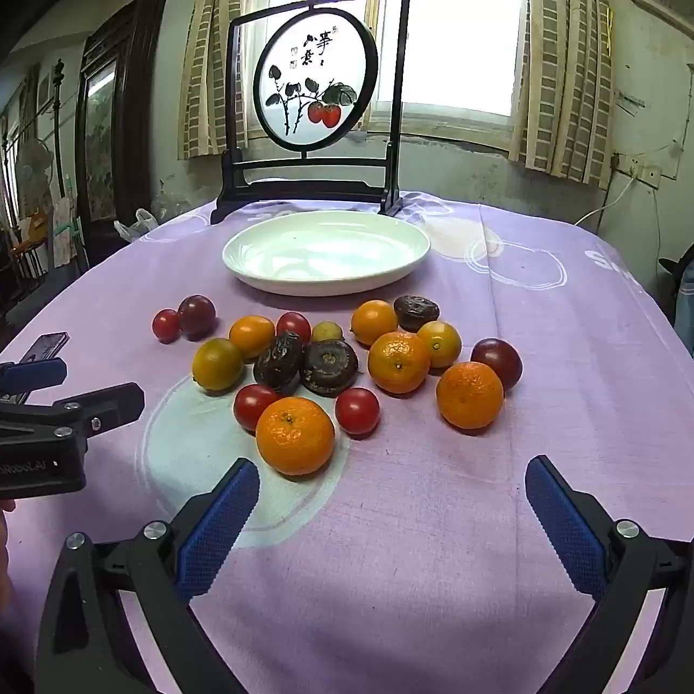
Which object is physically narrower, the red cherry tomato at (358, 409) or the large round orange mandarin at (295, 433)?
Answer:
red cherry tomato
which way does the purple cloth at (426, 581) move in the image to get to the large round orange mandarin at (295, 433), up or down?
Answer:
up
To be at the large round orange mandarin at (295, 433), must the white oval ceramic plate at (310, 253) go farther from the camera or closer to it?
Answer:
closer
